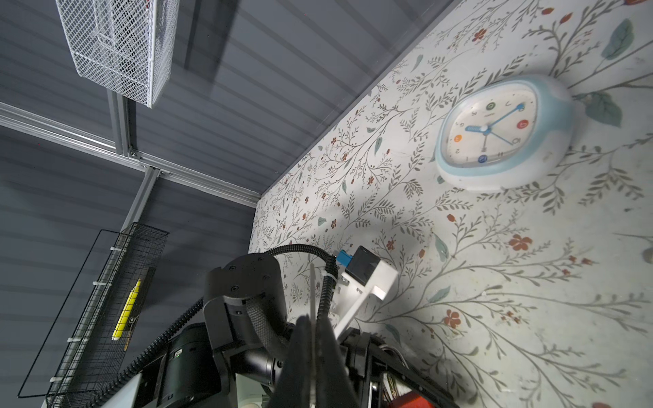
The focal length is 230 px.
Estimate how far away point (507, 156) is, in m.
0.19
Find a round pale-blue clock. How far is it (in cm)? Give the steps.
Position in the image: (504, 138)
Endpoints: (488, 86), (522, 185)
Span in the image = √((522 - 488)² + (185 - 86)²) = 105 px
Actual span ≈ 9.5 cm
Depth = focal length · actual span / span in the image = 230 · 9.5 / 105 = 20.8 cm
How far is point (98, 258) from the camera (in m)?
0.64
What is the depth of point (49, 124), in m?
0.67
